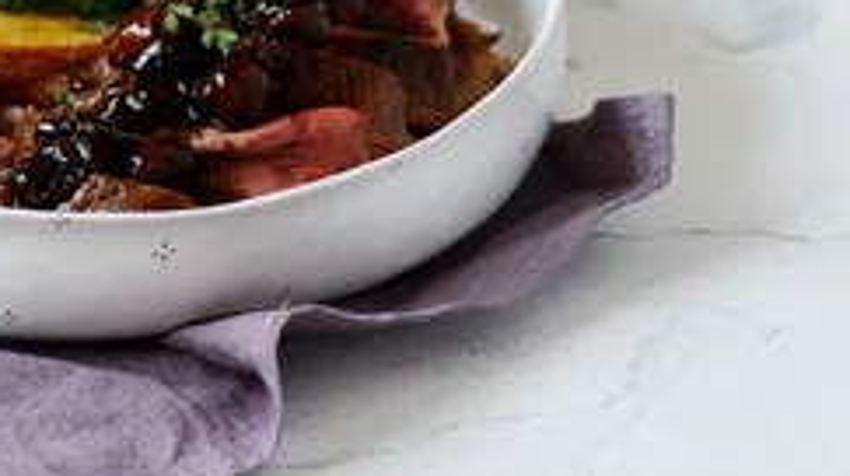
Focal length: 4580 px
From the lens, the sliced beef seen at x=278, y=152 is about 977 millimetres away.
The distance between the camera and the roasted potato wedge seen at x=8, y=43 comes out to 1048 millimetres.
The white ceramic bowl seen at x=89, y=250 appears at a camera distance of 955 millimetres.
